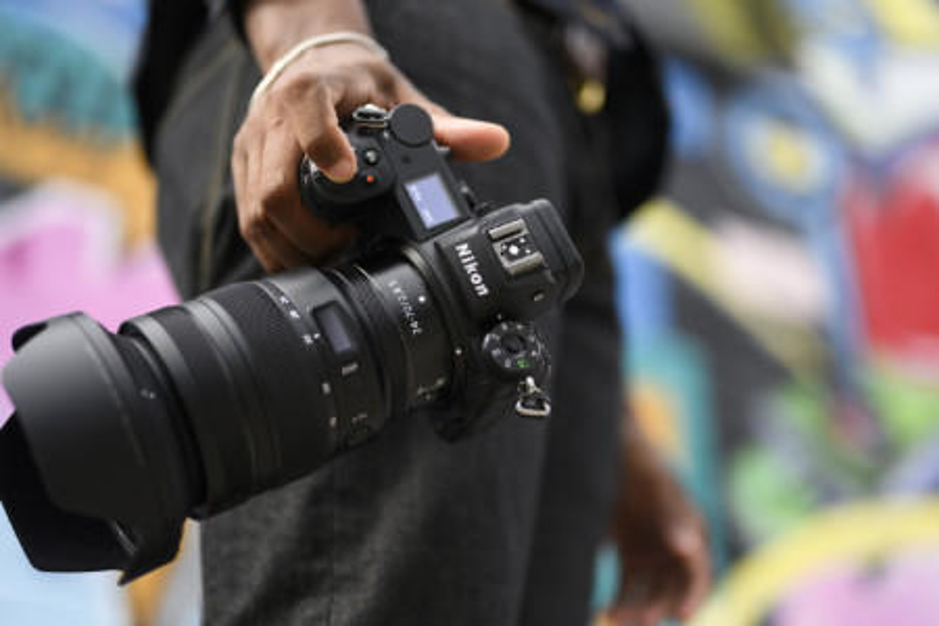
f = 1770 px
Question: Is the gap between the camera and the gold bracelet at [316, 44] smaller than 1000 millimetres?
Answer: Yes

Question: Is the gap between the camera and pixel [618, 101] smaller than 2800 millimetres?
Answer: Yes

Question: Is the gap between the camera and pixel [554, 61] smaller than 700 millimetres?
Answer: No

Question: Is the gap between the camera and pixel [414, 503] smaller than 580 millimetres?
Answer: No

